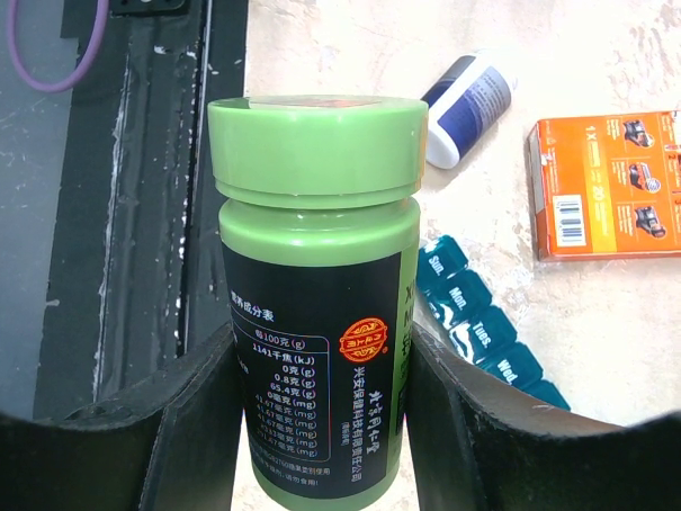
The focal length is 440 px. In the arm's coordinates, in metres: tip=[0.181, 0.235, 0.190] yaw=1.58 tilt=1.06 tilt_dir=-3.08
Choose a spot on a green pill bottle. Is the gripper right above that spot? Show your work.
Green pill bottle: pixel (316, 173)
Spot straight below the gripper: (325, 330)
Error right in the image ≈ 0.006 m, after correcting for the viewing angle (in raw pixels, the point is left of the landing spot)
Error up in the image ≈ 0.024 m
Image right, in the arm's axes = (cos(yaw), sin(yaw)) = (cos(1.58), sin(1.58)) = (-0.009, 1.000)
Image up, in the arm's axes = (-sin(yaw), cos(yaw)) = (-1.000, -0.009)
Move = error right × image right + error up × image up = 0.006 × (-0.009, 1.000) + 0.024 × (-1.000, -0.009) = (-0.024, 0.006) m
Goal = tip + move = (0.181, 0.235) + (-0.024, 0.006) = (0.157, 0.241) m
Length of the move = √((-0.024)² + 0.006²) = 0.025 m
Lined up (within 0.02 m)? 0.025 ≥ 0.02, so no
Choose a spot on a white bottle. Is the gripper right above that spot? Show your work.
White bottle: pixel (469, 98)
Spot straight below the gripper: (325, 330)
Error right in the image ≈ 0.082 m
Error up in the image ≈ 0.159 m
Image right, in the arm's axes = (cos(yaw), sin(yaw)) = (cos(1.58), sin(1.58)) = (-0.009, 1.000)
Image up, in the arm's axes = (-sin(yaw), cos(yaw)) = (-1.000, -0.009)
Move = error right × image right + error up × image up = 0.082 × (-0.009, 1.000) + 0.159 × (-1.000, -0.009) = (-0.160, 0.081) m
Goal = tip + move = (0.181, 0.235) + (-0.160, 0.081) = (0.021, 0.316) m
Length of the move = √((-0.160)² + 0.081²) = 0.179 m
Lined up (within 0.02 m)? 0.179 ≥ 0.02, so no
